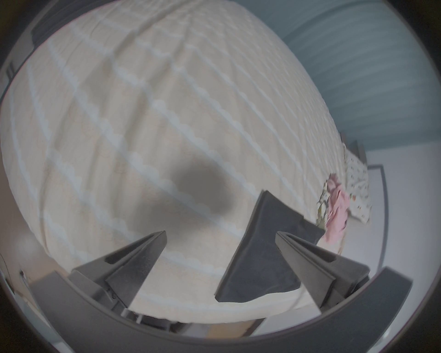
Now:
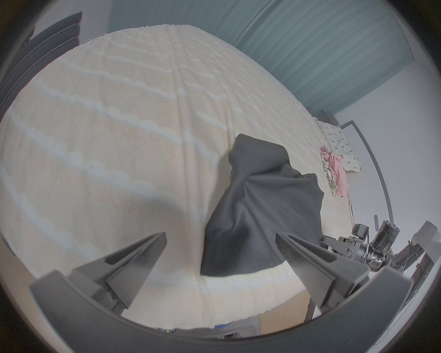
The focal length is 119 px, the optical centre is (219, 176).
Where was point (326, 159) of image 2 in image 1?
[329, 189]
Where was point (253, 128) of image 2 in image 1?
[183, 92]
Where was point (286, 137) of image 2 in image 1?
[261, 127]
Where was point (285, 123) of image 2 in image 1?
[277, 114]
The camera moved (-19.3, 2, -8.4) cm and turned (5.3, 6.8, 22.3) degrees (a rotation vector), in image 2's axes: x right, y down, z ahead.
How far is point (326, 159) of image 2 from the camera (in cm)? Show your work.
In image 1: (329, 189)
Lens distortion: too large to triangulate
Depth by eye ≈ 54.5 cm
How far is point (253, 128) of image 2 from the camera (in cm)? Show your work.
In image 1: (183, 92)
Lens distortion: too large to triangulate
Depth by eye ≈ 24.5 cm
